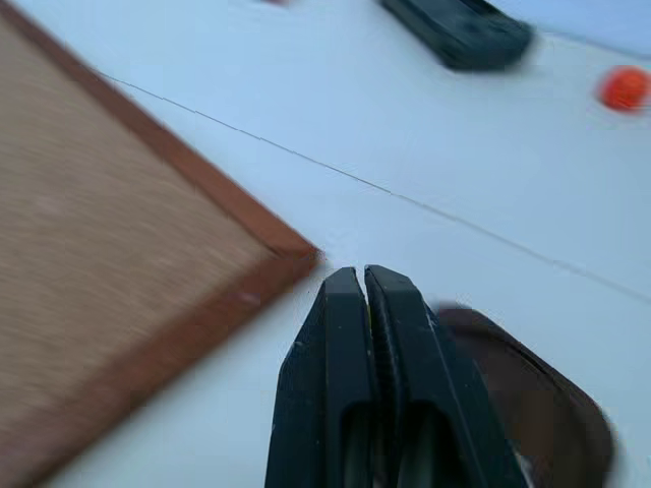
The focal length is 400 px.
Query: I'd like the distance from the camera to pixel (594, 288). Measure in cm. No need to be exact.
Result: The depth is 21 cm.
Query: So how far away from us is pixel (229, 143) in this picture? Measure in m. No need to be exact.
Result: Approximately 0.25 m.
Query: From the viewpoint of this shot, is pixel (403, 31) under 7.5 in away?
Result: No
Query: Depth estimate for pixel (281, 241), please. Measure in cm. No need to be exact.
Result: Close to 19 cm.
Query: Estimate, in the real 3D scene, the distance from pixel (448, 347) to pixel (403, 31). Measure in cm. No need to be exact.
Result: It comes to 43 cm.
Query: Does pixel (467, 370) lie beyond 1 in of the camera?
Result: Yes
